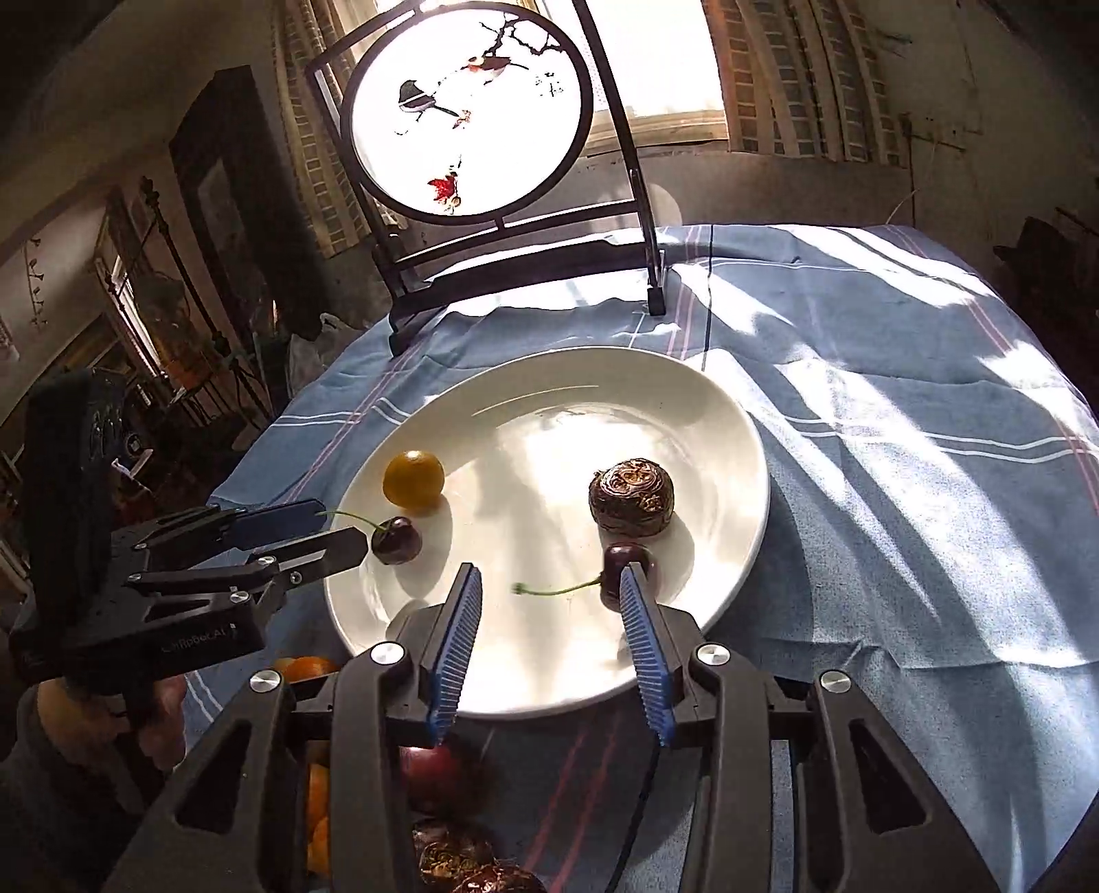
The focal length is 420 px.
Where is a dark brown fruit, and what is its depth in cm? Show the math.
Position in the image: (631, 497)
Endpoints: (588, 501), (673, 495)
Apparent span = sqrt((673 - 588)^2 + (501 - 495)^2) = 85 px
Actual span ≈ 4.2 cm
Distance = focal length * actual span / apparent span = 420 * 4.2 / 85 = 20.8 cm
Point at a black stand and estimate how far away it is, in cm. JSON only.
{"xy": [417, 302], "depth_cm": 54.5}
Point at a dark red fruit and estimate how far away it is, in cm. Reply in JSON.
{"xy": [395, 540], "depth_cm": 22.9}
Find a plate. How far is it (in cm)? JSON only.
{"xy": [520, 438], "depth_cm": 29.9}
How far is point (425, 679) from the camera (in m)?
0.074
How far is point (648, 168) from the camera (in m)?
0.894
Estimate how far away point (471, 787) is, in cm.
13.2
